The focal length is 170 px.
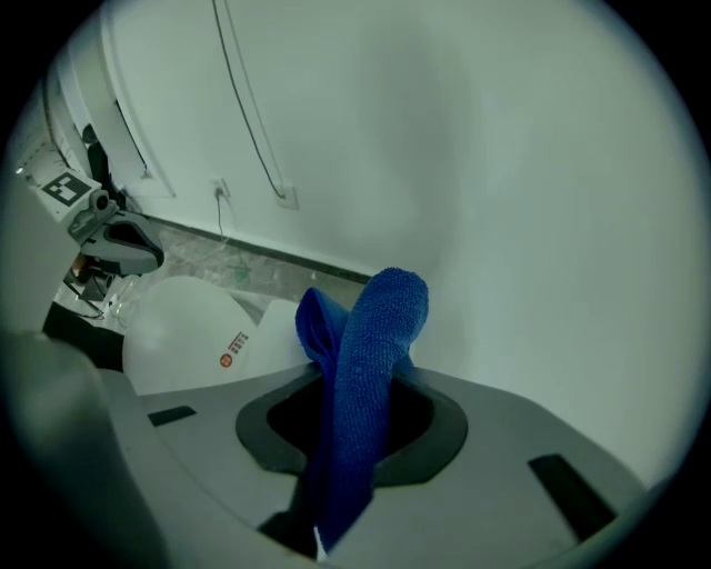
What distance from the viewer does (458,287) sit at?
43.4 cm

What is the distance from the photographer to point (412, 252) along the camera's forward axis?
2.042ft

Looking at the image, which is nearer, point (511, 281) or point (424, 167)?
point (511, 281)

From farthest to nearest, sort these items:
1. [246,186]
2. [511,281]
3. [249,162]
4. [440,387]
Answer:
1. [246,186]
2. [249,162]
3. [511,281]
4. [440,387]

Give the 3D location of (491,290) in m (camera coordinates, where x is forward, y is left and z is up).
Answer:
(0.297, -0.285, -0.018)

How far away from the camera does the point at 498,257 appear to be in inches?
11.63

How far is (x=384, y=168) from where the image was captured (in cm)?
39.1

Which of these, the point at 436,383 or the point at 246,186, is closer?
the point at 436,383

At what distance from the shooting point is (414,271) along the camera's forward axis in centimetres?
70.3

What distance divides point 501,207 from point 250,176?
2.507ft

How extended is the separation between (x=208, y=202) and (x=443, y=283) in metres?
1.117

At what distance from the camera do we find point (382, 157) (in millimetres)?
368

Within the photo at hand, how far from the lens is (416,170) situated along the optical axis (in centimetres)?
37.6

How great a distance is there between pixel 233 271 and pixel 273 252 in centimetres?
26.3

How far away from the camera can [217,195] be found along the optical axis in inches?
22.88

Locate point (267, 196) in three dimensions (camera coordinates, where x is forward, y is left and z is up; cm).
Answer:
(54.7, 33.3, 32.2)

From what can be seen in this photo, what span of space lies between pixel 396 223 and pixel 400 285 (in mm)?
492
